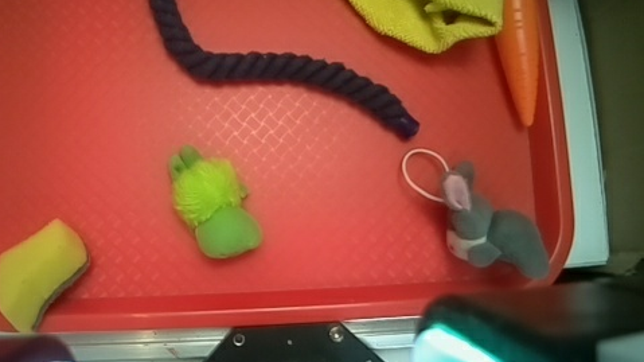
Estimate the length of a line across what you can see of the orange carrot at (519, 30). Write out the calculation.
Physical span ~ 2.6 cm
Edges: (498, 33), (537, 29)
Apparent span = sqrt((537 - 498)**2 + (33 - 29)**2) = 39 px
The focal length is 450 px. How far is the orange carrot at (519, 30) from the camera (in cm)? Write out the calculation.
Distance = focal length * physical span / apparent span = 450 * 2.6 / 39 = 30.0 cm
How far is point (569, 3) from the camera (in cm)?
31.1
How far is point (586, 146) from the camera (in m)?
0.308
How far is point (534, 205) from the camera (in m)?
0.300
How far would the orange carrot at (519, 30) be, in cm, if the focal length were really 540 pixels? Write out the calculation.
Distance = focal length * physical span / apparent span = 540 * 2.6 / 39 = 36.0 cm
